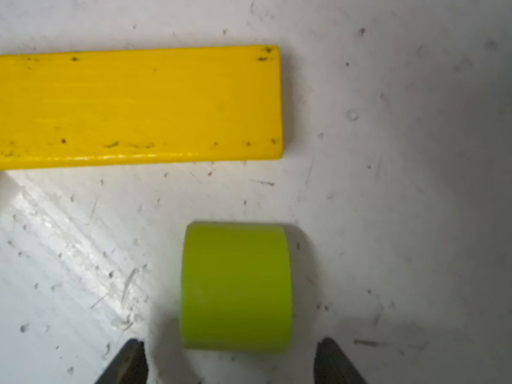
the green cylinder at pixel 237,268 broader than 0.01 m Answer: yes
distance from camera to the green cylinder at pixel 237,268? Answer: 8.9 cm
